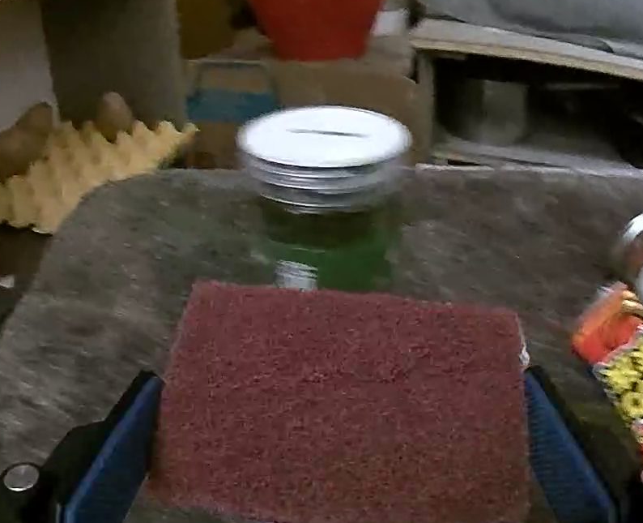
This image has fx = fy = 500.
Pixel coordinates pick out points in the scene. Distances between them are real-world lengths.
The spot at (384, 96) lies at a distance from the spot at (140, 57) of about 370 millimetres.
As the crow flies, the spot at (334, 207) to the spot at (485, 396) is 82 millimetres.
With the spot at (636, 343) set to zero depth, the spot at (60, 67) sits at 513 millimetres.
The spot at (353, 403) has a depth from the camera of 104 millimetres.
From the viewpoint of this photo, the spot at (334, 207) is 162 millimetres away.
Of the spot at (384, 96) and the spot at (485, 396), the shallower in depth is the spot at (485, 396).
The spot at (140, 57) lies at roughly 677 millimetres from the camera.
